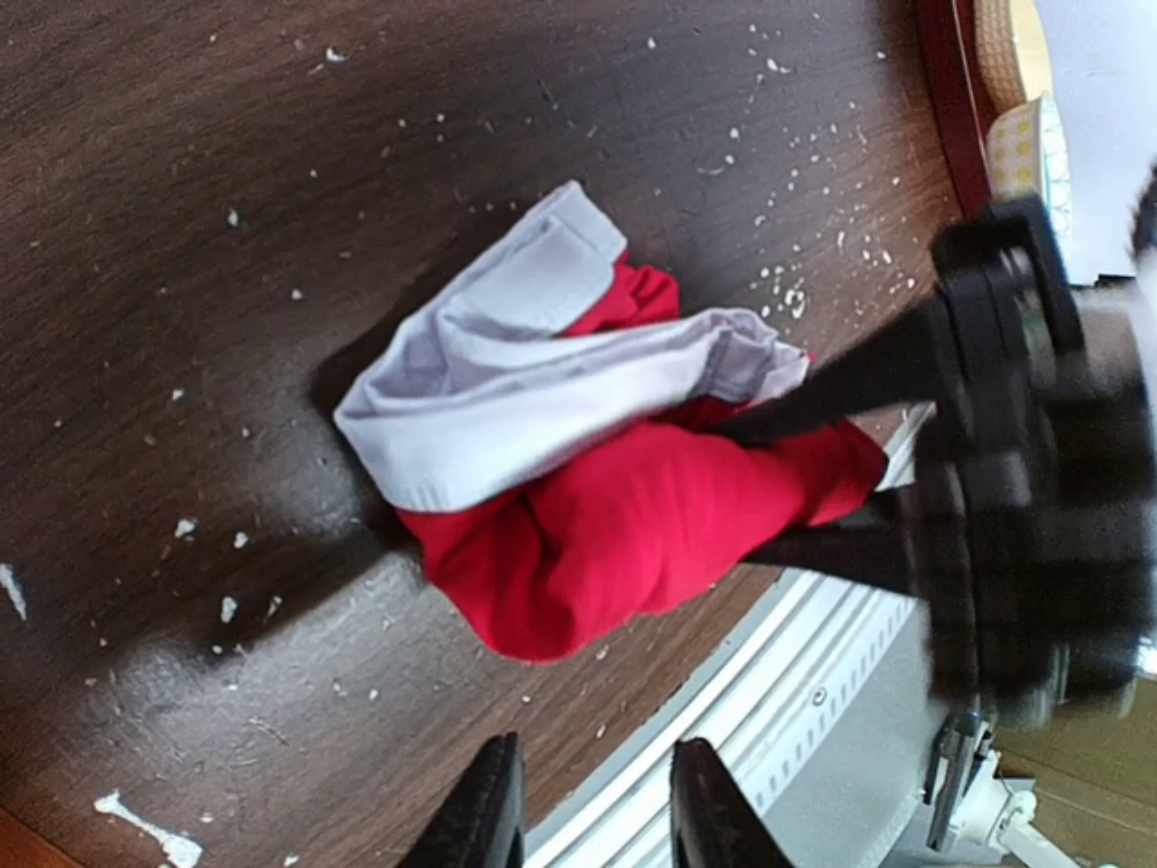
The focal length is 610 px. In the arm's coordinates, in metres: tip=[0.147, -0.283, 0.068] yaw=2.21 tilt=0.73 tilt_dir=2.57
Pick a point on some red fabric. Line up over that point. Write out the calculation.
Red fabric: at (628, 532)
Spot straight below the gripper: (439, 628)
Gap right in the image ≈ 0.019 m
Gap up in the image ≈ 0.033 m
Image right, in the arm's axes = (cos(yaw), sin(yaw)) = (cos(2.21), sin(2.21)) = (-0.597, 0.803)
Image up, in the arm's axes = (-sin(yaw), cos(yaw)) = (-0.803, -0.597)
Move = gap right * image right + gap up * image up = 0.019 * (-0.597, 0.803) + 0.033 * (-0.803, -0.597) = (-0.038, -0.004) m
New position = tip + move = (0.147, -0.283) + (-0.038, -0.004) = (0.109, -0.287) m
Length of the move = sqrt((-0.038)^2 + (-0.004)^2) = 0.038 m
Lined up before the move (within 0.02 m)? 0.038 >= 0.02, so no
